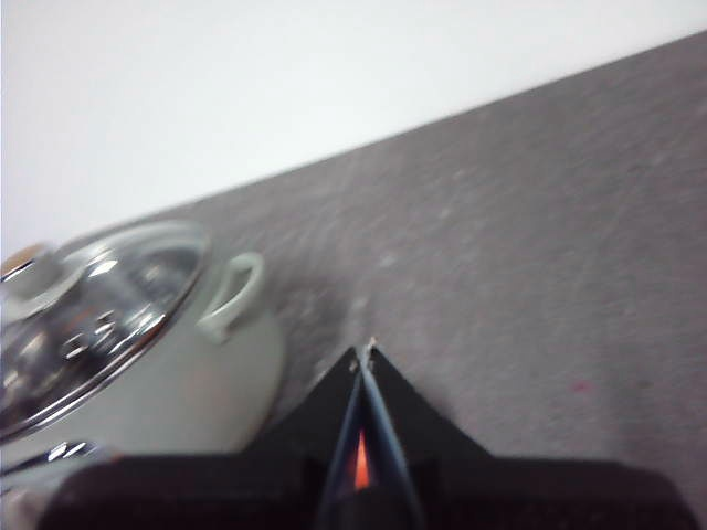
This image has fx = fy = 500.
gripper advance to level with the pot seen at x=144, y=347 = 15.4 centimetres
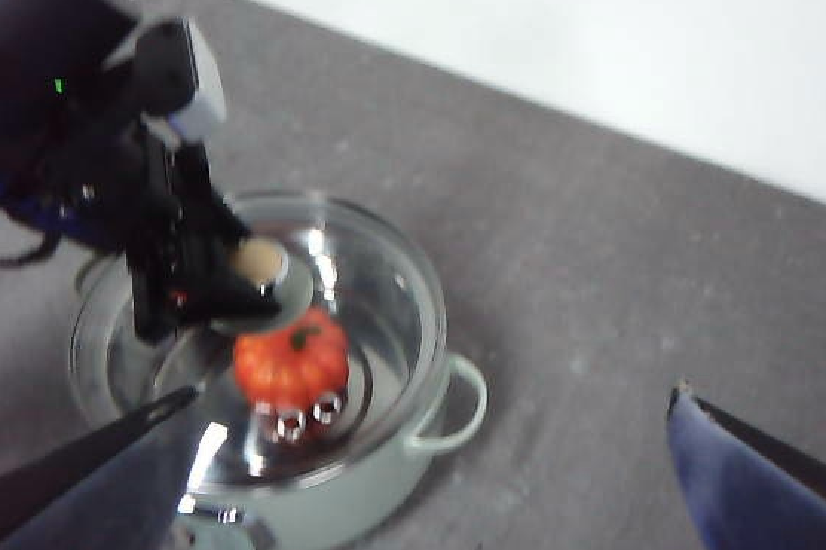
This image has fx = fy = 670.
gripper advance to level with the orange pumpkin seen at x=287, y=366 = 28.2 centimetres
